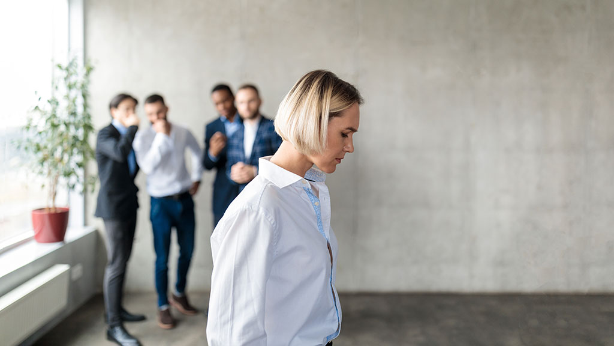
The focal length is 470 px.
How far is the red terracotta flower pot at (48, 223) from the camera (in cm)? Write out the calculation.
Opposite edges: (31, 221), (68, 221)
Real size ≈ 26.8 cm
Apparent size = 68 - 31 = 37 px
Distance from the camera = focal length · real size / apparent size = 470 · 26.8 / 37 = 340.4 cm
